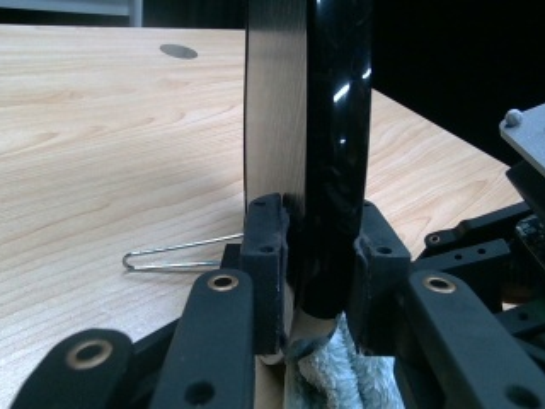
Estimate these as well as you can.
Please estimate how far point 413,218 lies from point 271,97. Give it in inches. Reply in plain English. A string stretched from point 413,218 to point 271,97 would measure 9.8 inches.
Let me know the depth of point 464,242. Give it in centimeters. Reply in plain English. From the viewpoint of this photo, point 464,242 is 17.8 centimeters away.
